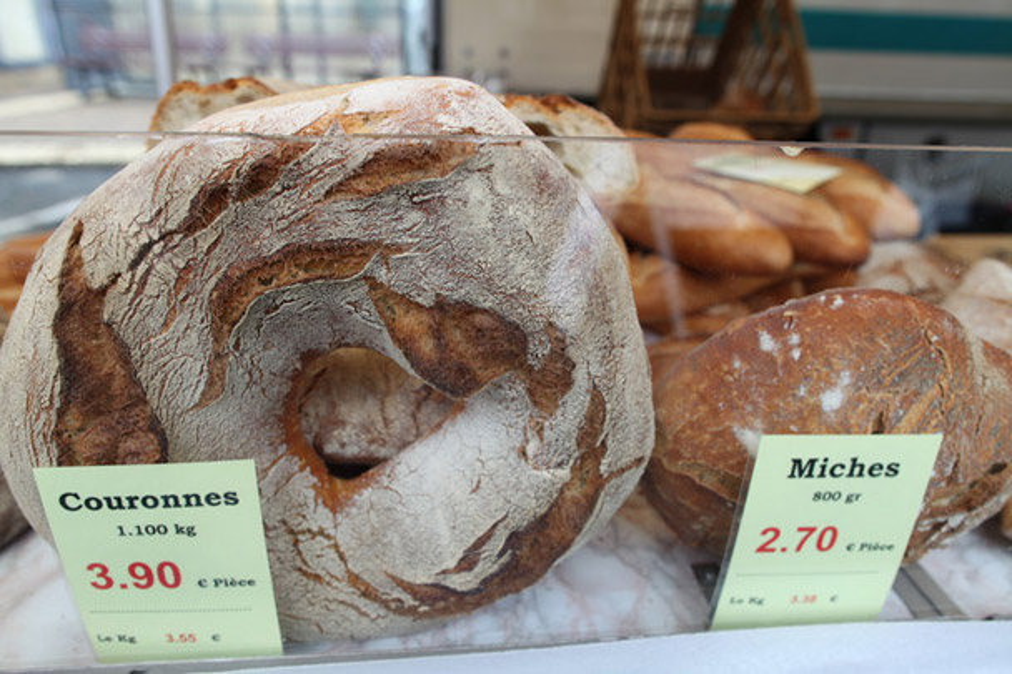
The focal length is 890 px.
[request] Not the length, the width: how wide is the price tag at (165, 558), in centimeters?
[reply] around 10.5 centimeters
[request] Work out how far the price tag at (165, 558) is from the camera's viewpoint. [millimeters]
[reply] around 395 millimeters
